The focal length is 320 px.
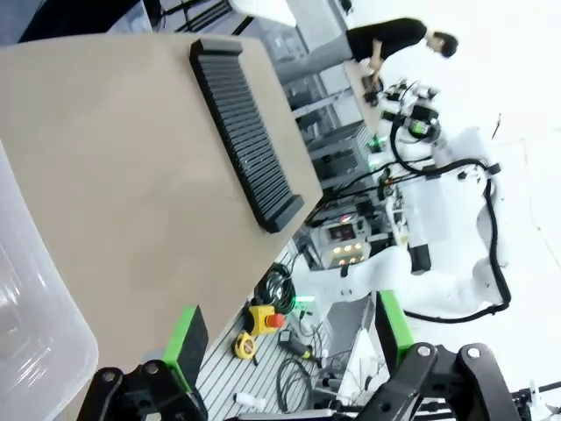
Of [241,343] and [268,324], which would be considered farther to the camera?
[268,324]

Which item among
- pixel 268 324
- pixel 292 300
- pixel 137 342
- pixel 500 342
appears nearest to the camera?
pixel 137 342

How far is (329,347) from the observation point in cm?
120.9

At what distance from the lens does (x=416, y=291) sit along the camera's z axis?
2.766 feet

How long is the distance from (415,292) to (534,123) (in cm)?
411.7

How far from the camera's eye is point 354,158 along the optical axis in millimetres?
2623

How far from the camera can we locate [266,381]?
0.851m

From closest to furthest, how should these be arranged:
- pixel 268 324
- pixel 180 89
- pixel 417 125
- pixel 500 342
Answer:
pixel 180 89
pixel 417 125
pixel 268 324
pixel 500 342

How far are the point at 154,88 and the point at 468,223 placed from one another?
13.851ft

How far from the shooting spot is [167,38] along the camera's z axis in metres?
0.593

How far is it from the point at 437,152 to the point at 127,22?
1.828 metres

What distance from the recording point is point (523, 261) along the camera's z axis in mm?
3286

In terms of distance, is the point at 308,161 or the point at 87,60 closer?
the point at 87,60

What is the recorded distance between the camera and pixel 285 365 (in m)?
0.946

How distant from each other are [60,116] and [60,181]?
0.099 metres

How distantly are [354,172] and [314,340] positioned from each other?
175.8 centimetres

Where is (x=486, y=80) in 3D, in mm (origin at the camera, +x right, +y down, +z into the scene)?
(2661, -1746, 3243)

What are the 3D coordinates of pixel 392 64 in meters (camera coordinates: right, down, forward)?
(1.466, -1.974, 3.667)

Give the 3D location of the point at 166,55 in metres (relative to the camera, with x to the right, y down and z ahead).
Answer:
(-0.240, -0.335, 0.580)

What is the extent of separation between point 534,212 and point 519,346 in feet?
8.002

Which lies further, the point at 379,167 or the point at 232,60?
the point at 379,167

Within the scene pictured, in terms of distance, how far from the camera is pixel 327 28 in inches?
141.86

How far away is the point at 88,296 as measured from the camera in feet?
1.205
